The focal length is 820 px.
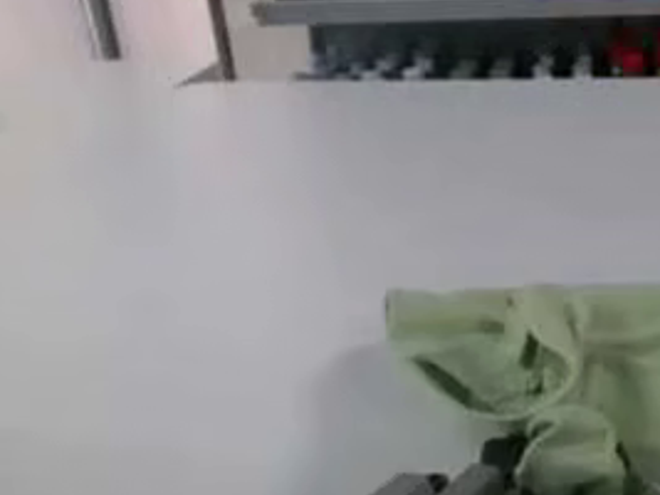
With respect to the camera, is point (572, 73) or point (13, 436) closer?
point (13, 436)

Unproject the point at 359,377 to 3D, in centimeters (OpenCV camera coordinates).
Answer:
(1.1, 4.4, 28.3)

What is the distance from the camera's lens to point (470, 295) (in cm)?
29.8

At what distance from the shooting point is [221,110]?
1.896 feet

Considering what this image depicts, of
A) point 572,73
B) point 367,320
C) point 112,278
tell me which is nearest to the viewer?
point 367,320

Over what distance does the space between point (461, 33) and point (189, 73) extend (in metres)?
1.008

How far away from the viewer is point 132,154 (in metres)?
0.516

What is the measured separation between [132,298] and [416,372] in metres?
0.138

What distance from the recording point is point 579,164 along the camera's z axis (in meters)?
0.421

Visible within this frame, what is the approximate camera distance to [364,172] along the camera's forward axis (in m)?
0.446

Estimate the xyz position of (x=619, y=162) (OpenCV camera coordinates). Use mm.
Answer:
(155, -46, 418)

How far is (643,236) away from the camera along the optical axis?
34.0 cm

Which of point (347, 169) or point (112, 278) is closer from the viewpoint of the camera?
point (112, 278)

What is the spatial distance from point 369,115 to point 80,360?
271mm

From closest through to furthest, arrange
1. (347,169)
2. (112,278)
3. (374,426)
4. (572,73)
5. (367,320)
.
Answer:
1. (374,426)
2. (367,320)
3. (112,278)
4. (347,169)
5. (572,73)

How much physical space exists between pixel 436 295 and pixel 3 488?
0.488 ft

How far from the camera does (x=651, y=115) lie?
47.2 centimetres

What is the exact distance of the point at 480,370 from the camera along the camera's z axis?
10.68 inches

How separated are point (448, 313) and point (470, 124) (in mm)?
231

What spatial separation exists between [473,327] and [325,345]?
56mm

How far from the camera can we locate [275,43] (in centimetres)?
173.3

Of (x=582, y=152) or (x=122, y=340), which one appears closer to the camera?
(x=122, y=340)

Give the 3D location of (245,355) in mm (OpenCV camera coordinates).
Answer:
(-28, 39, 306)
